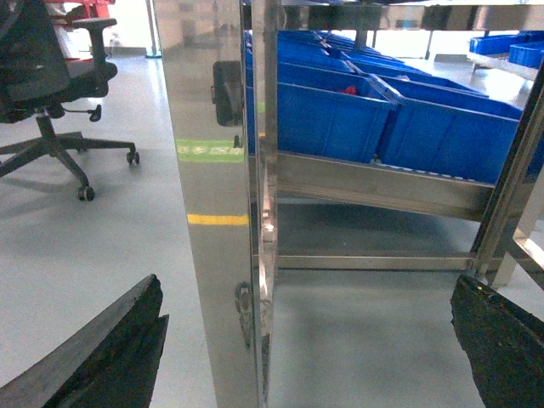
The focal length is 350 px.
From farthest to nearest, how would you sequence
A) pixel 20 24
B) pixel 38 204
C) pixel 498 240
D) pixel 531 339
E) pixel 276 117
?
pixel 38 204 > pixel 20 24 > pixel 498 240 > pixel 276 117 > pixel 531 339

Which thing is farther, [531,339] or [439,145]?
[439,145]

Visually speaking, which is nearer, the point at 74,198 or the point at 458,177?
the point at 458,177

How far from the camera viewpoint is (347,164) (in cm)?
84.5

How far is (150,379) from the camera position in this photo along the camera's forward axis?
0.09 metres

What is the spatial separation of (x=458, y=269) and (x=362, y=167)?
0.44 metres

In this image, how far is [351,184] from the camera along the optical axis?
2.867 ft

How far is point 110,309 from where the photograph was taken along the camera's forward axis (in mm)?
81

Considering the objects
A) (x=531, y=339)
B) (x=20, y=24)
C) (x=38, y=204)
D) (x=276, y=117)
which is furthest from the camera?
(x=38, y=204)

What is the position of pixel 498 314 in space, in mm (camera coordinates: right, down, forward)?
(52, 24, 80)

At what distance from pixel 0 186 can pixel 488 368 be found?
180.4 centimetres

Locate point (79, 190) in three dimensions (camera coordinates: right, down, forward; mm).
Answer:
(-757, -81, 1295)

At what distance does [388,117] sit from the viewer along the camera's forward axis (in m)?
0.86

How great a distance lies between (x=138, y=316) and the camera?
83mm

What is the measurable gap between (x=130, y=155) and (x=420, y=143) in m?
1.30

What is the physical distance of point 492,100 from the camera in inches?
43.03

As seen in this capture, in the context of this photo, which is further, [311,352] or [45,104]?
[45,104]

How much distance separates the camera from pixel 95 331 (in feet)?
0.24

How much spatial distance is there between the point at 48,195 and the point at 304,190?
3.565ft

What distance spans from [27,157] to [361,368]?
57.57 inches

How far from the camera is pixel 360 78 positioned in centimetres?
106.9

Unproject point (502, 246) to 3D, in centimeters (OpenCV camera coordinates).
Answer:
(53.5, 8.1, 81.4)

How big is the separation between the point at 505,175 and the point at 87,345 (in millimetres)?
926
